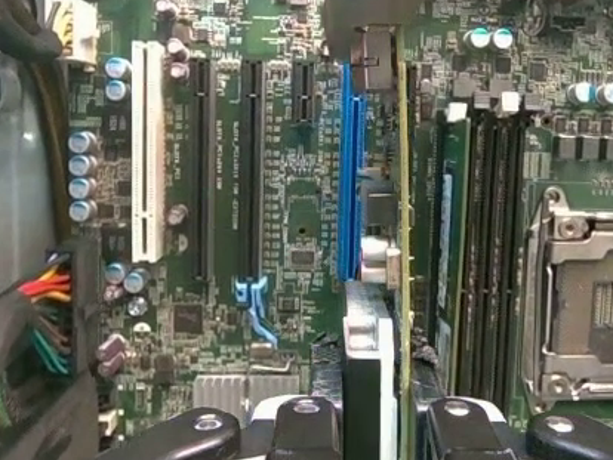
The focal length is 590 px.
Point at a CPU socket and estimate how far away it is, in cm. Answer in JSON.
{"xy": [606, 295], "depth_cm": 25.5}
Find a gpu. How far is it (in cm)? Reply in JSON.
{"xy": [372, 361], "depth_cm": 12.4}
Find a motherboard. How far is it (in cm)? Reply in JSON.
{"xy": [271, 311], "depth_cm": 24.7}
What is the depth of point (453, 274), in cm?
22.4
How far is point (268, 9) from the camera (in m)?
0.237
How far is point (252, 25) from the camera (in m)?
0.237
